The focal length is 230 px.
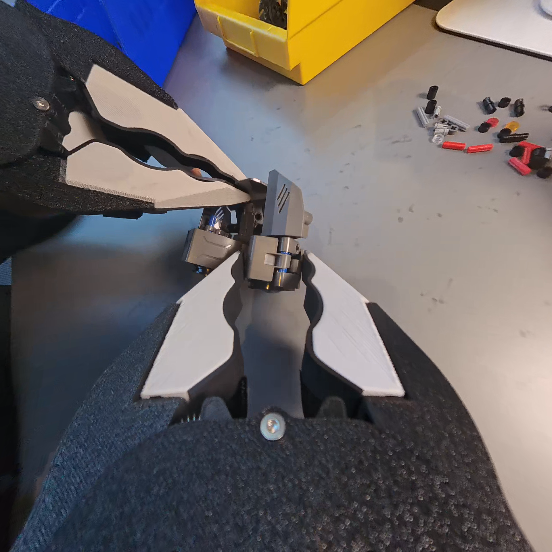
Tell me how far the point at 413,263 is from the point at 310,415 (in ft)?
0.413

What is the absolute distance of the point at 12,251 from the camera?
25.0 centimetres

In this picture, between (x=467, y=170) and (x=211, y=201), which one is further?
(x=467, y=170)

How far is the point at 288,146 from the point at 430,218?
155mm

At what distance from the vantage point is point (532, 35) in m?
0.215

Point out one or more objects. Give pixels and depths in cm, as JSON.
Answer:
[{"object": "grey brick assembly", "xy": [268, 239], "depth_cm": 12.6}, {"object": "grey table", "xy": [388, 239], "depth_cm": 17.8}]

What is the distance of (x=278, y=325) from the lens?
0.173 metres

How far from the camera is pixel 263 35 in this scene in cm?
24.3

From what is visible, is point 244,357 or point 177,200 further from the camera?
point 244,357

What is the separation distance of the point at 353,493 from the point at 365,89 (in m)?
0.326

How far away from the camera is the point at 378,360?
7.1 cm

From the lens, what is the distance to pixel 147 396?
61 millimetres

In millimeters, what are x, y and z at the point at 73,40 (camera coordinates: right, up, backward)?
(-99, 115, -113)

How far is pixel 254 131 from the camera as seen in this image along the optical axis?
264 millimetres

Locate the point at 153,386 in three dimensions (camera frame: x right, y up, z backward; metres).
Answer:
(-0.034, -0.030, -0.063)

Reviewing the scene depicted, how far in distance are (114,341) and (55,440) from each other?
80 millimetres

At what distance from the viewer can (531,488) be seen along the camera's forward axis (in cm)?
11.3

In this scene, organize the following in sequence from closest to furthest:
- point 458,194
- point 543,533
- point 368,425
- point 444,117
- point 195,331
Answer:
point 368,425, point 195,331, point 543,533, point 458,194, point 444,117
